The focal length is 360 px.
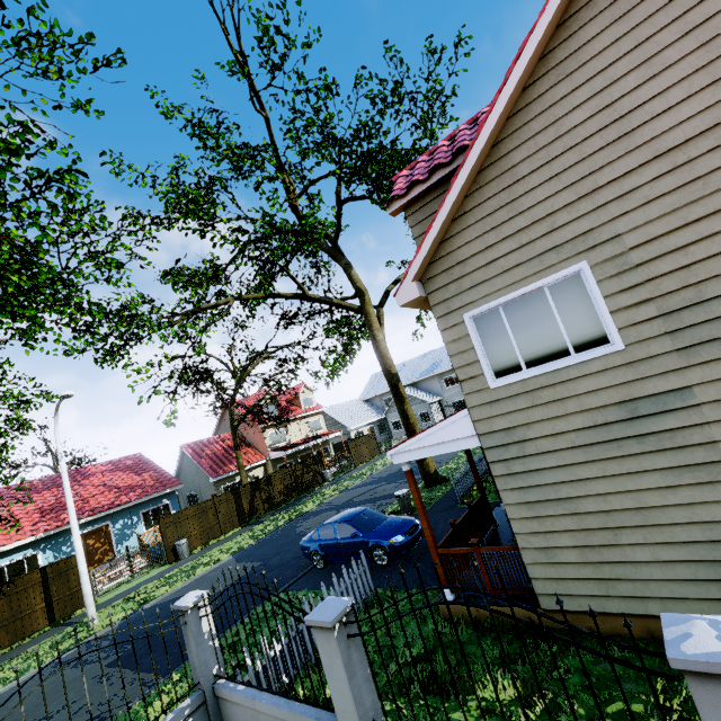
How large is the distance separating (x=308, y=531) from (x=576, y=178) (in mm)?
17687

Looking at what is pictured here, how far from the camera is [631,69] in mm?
4898

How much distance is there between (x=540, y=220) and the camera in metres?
5.67

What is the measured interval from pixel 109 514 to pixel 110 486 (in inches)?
92.5

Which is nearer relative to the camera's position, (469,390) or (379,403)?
(469,390)

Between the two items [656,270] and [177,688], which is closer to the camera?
[656,270]

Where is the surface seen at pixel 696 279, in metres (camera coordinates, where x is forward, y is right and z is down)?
(4.66, 4.35, -1.04)

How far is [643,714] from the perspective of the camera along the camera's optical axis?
13.9 feet

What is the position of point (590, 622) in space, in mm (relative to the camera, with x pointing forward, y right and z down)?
(5645, 3607, 4101)

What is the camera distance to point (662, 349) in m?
4.91

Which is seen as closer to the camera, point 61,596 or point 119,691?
point 119,691

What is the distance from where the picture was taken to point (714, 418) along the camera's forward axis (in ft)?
15.3

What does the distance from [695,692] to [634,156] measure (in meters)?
5.81

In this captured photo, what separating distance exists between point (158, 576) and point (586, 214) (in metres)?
22.7

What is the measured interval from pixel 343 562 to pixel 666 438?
32.5 feet

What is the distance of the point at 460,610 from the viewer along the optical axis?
6910mm

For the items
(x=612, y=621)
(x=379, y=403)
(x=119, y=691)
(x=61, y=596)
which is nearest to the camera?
(x=612, y=621)

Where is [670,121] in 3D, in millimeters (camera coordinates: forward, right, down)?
(4703, 4049, -3123)

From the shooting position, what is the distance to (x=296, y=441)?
34.7m

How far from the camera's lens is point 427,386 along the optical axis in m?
44.3

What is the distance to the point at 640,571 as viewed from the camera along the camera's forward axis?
5.22 metres

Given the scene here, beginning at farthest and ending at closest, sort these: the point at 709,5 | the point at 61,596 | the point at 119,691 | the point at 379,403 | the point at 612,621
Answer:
the point at 379,403
the point at 61,596
the point at 119,691
the point at 612,621
the point at 709,5

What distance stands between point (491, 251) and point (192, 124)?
56.5 ft
